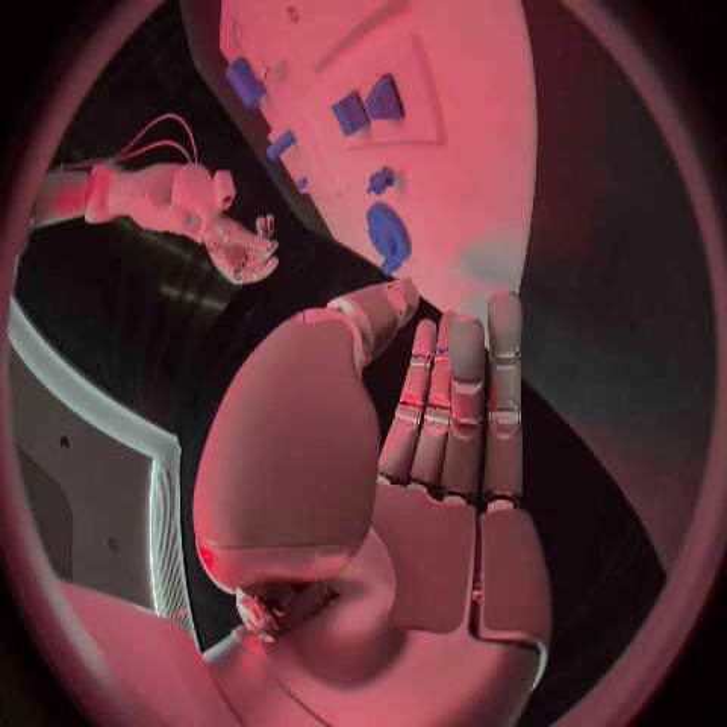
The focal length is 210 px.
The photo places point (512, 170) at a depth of 6.7 centimeters.
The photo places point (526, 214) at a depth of 7.7 centimeters.
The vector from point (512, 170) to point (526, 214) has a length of 2.1 centimeters.
